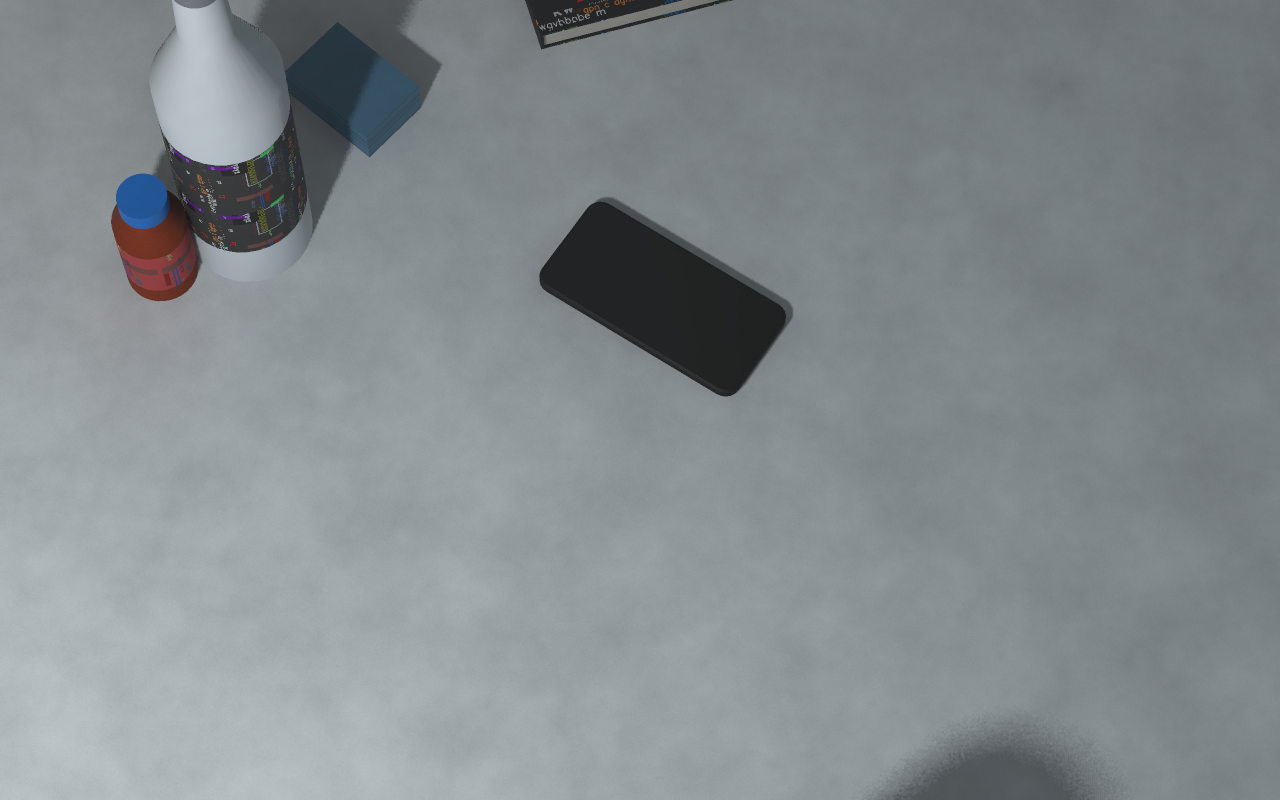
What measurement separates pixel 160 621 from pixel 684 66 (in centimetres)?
48.4

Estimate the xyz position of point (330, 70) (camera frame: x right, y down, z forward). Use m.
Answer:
(-0.192, -0.205, 2.003)

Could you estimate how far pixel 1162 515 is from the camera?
191.4cm

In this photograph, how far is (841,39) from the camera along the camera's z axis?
204.5cm

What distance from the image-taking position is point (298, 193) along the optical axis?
1.92m

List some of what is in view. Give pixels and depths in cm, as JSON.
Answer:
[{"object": "phone", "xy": [662, 298], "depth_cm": 196.1}]

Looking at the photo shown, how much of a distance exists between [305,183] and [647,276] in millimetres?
215

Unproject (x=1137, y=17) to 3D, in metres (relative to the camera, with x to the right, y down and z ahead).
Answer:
(0.317, -0.244, 2.053)

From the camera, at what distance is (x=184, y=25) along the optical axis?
5.721ft

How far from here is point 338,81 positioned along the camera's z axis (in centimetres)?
200.0

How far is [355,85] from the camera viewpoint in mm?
1998

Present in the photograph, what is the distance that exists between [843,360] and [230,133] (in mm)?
403

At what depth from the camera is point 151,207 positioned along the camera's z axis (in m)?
1.89

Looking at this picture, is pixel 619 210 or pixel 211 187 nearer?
pixel 211 187

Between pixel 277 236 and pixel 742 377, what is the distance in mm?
292

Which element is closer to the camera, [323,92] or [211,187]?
[211,187]

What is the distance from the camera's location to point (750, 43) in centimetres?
204.4
